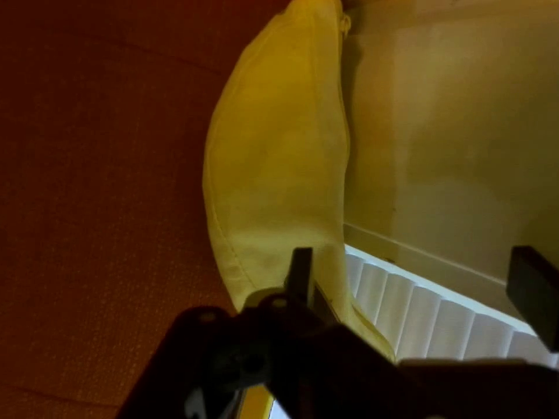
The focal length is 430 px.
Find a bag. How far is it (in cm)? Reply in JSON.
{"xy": [278, 152], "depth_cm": 19.5}
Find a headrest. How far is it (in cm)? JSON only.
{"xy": [89, 175], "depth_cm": 22.1}
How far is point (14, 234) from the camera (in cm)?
23.0
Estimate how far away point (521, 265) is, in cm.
15.3
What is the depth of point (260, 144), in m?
0.19
